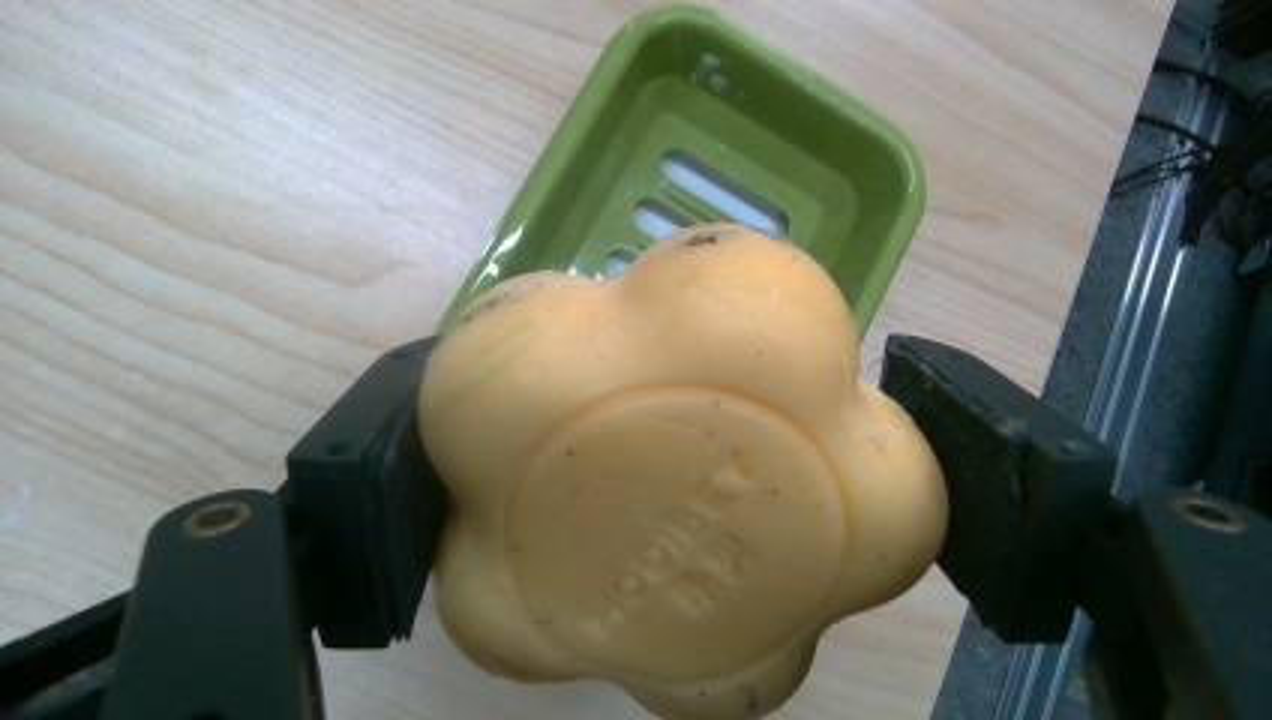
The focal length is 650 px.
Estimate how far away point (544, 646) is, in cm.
7.2
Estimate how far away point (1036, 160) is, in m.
0.22
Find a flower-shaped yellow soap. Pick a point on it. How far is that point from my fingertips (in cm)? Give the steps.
Where the fingertips would meet: at (686, 397), depth ~ 11.2 cm
Flower-shaped yellow soap: at (694, 484), depth ~ 6.4 cm
Ahead = object depth - fingertip depth = 6.4 - 11.2 = -4.8 cm
Right of the fingertips ~ -0.3 cm
Down from the fingertips ~ 0.6 cm
Distance = sqrt(ahead**2 + right**2 + down**2) = sqrt((-4.8)**2 + (-0.3)**2 + 0.6**2) = 4.8 cm
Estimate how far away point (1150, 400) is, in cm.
99.6
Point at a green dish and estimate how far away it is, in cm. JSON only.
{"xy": [703, 136], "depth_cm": 19.0}
